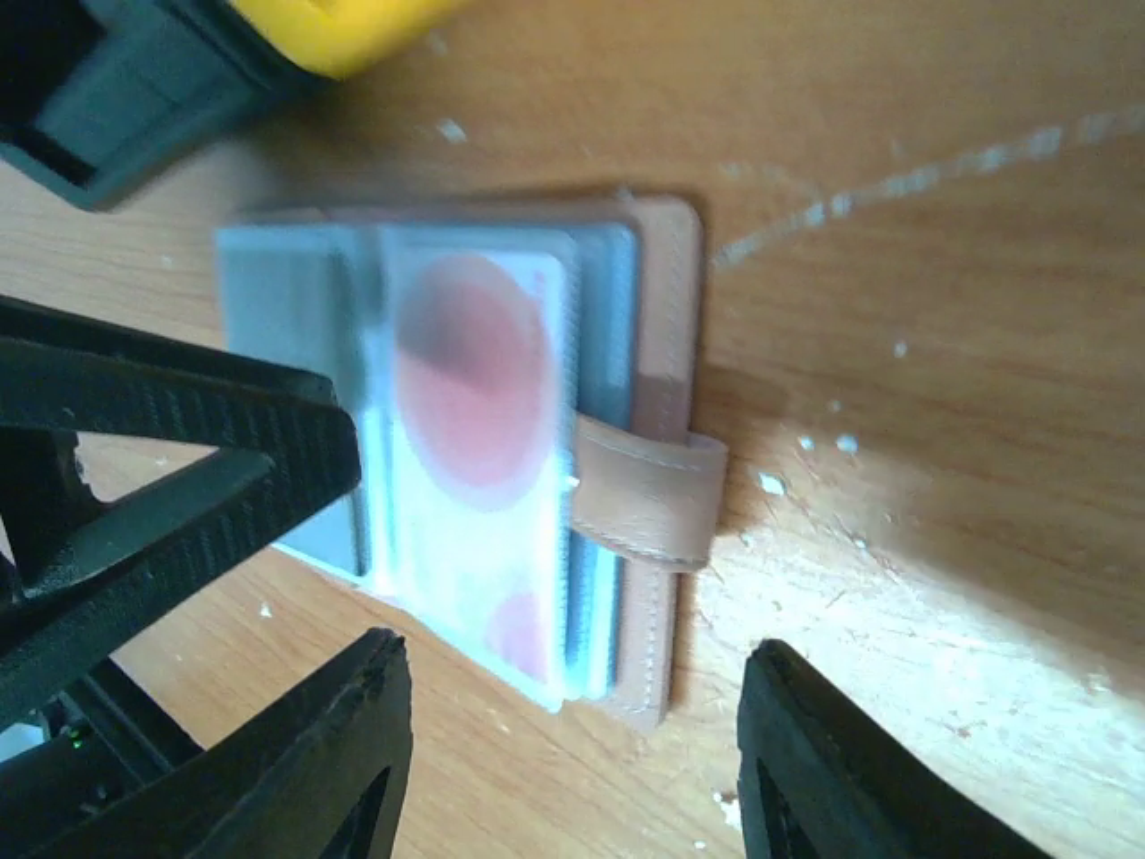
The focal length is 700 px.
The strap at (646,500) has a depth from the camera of 119 millimetres.
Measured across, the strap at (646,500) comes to 25 millimetres.
